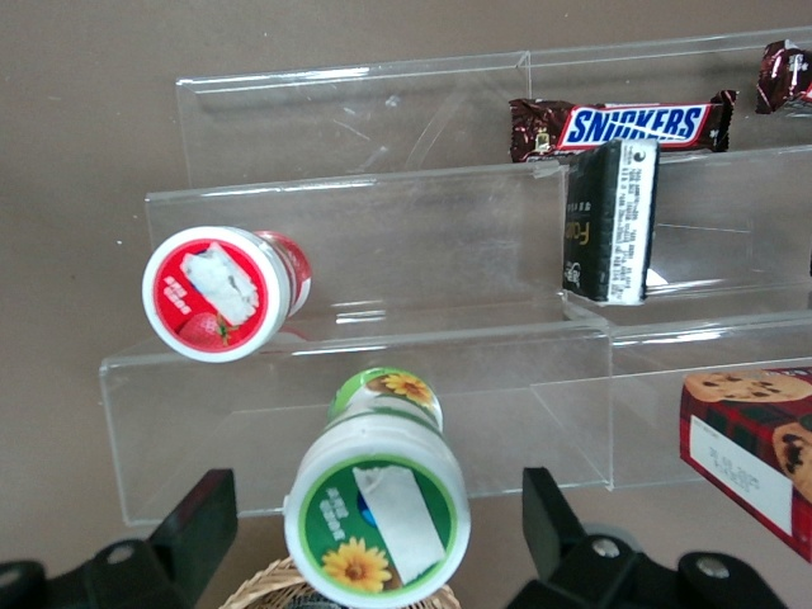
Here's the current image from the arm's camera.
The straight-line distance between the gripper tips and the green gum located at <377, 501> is 1.5 cm.
